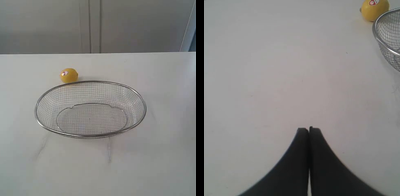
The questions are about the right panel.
How far is the lemon @ (374, 8) from where the picture was taken (centimetres)? Tell me briefly.
It's 44.3 centimetres away.
How far is pixel (271, 84) located from the lemon @ (374, 8) (centimetres)? Tell me briefly.
I'd say 29.8 centimetres.
What is the depth value of pixel (364, 63) (centimetres)? Tell me briefly.
Maybe 36.8 centimetres.
What is the distance between the camera and pixel (271, 84) (centimetres)? Tell me briefly.
The camera is 33.5 centimetres from pixel (271, 84).
